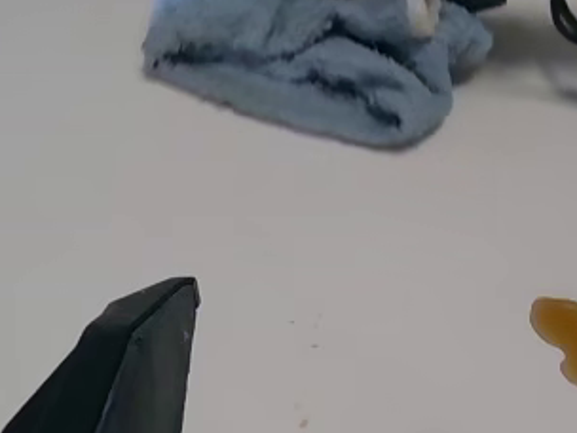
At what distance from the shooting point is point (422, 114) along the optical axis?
32.1 centimetres

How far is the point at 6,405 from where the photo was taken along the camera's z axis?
0.707 ft

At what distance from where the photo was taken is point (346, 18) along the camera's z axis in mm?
331

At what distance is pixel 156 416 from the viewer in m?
0.102

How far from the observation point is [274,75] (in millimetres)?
337

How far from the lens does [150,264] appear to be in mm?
264

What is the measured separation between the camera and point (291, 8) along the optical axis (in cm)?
33.9

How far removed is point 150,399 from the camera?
3.99 inches

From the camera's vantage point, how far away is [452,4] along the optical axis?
34.0 cm
